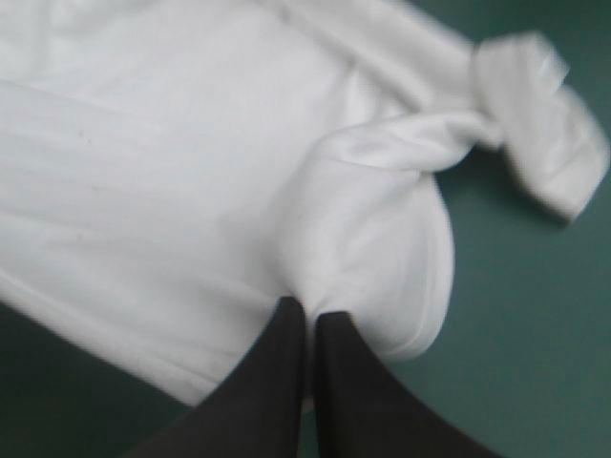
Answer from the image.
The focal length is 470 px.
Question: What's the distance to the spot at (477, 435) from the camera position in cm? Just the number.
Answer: 29.4

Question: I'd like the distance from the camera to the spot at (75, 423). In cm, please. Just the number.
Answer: 30.3

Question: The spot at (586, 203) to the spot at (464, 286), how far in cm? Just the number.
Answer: 10.6

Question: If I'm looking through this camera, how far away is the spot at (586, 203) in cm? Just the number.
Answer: 33.2

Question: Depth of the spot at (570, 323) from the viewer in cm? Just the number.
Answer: 31.0

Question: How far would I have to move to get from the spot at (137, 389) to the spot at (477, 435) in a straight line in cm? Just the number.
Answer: 21.6

